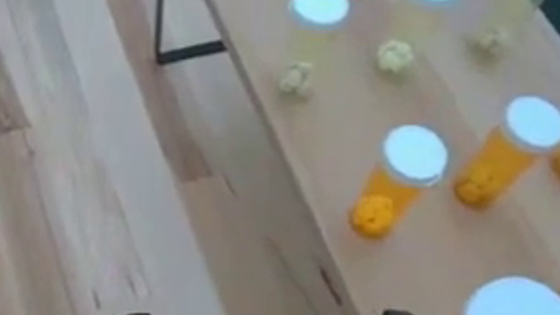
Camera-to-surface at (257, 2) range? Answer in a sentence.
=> From where the picture was taken, the surface at (257, 2) is about 15.5 in away.
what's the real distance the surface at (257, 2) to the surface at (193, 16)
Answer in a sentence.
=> The surface at (193, 16) lies at a distance from the surface at (257, 2) of about 7.9 in.
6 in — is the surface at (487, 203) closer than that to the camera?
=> no
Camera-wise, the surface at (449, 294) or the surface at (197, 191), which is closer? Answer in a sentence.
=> Comparing how far the surface at (449, 294) and the surface at (197, 191) are from the camera, the nearer is the surface at (449, 294).
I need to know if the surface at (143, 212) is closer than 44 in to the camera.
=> yes
